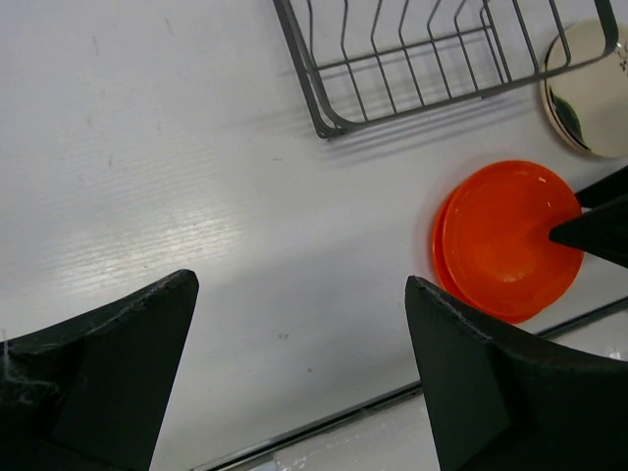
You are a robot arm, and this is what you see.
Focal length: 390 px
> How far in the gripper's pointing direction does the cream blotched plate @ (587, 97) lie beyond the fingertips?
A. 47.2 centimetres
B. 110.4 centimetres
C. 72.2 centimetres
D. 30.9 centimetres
D
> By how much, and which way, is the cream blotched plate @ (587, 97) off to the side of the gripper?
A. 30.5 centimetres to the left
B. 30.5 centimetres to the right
B
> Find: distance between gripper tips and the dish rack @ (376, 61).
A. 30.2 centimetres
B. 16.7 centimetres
A
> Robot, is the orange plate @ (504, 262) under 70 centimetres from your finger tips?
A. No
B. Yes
B
